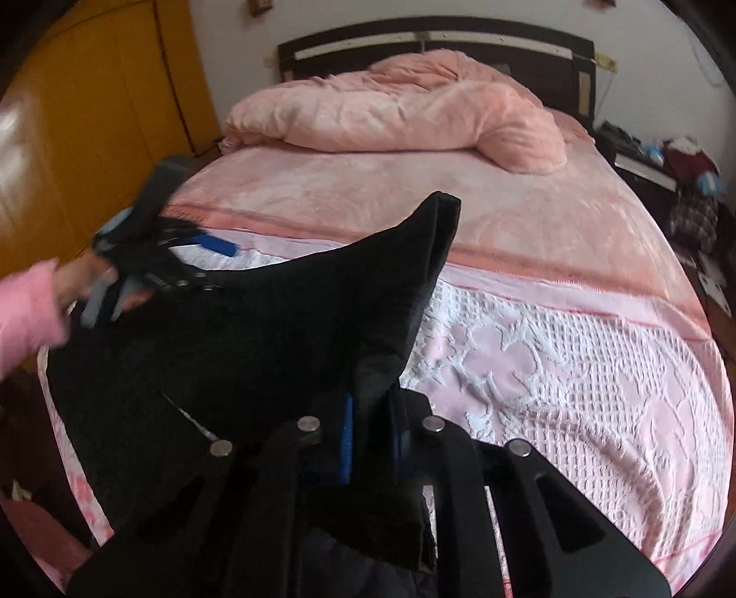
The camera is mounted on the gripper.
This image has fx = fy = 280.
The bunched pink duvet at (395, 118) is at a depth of 65 cm.
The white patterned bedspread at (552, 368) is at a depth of 25 cm.
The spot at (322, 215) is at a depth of 52 cm.
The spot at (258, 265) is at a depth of 44 cm.
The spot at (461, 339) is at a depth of 30 cm.
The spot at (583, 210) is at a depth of 45 cm.
